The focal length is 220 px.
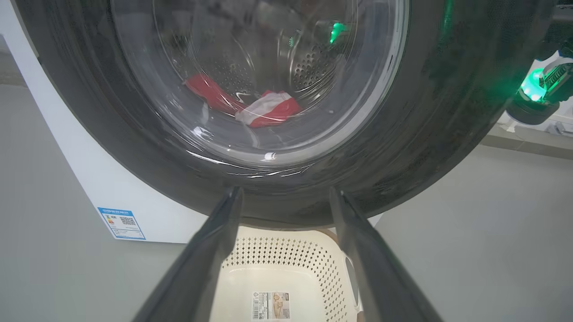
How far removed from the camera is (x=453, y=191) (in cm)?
94.2

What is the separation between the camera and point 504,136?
49.95 inches

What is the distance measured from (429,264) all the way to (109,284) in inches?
31.40

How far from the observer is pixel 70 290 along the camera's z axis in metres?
0.378

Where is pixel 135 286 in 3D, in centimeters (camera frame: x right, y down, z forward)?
(-29.6, 22.6, 41.2)

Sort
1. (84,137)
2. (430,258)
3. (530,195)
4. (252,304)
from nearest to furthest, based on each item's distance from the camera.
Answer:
(84,137) → (252,304) → (430,258) → (530,195)

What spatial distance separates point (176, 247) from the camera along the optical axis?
1.602ft

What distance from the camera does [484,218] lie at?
85.6 centimetres

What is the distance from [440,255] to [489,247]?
10.05 inches

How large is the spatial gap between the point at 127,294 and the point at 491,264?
3.329 feet

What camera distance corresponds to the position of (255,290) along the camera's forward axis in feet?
1.527

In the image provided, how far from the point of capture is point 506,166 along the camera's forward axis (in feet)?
4.173

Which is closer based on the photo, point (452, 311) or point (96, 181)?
point (96, 181)

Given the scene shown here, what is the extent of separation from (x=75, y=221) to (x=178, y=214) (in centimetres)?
26.9

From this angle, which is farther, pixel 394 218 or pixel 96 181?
pixel 394 218

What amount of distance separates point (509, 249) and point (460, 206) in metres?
0.209

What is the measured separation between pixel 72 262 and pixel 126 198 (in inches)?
7.39

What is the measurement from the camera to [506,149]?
1339 mm

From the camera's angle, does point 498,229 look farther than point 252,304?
Yes

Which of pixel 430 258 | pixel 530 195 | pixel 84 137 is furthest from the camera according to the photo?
pixel 530 195

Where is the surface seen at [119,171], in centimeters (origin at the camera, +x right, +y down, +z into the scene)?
(-27.9, 0.0, 35.5)

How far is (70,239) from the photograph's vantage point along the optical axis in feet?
1.448

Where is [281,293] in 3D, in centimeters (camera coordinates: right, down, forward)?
(-1.2, 26.8, 47.3)
